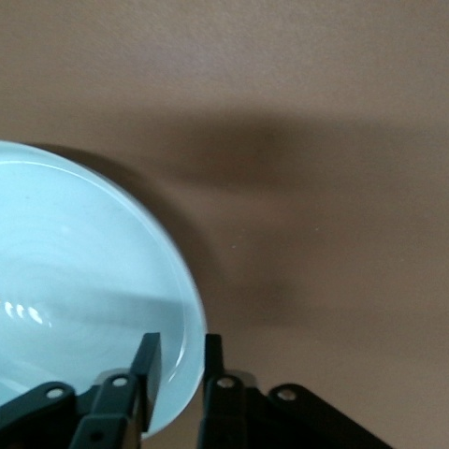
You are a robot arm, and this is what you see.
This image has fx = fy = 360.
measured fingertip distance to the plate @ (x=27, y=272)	9.4 centimeters
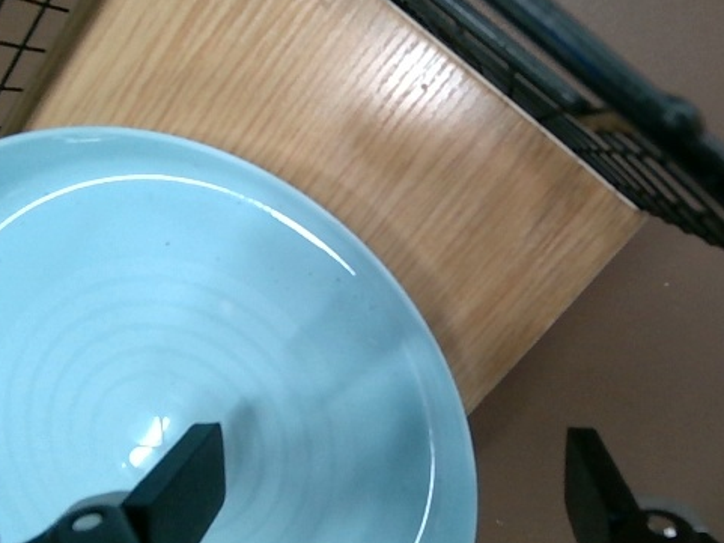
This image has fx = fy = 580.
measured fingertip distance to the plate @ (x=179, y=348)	6.8 centimeters
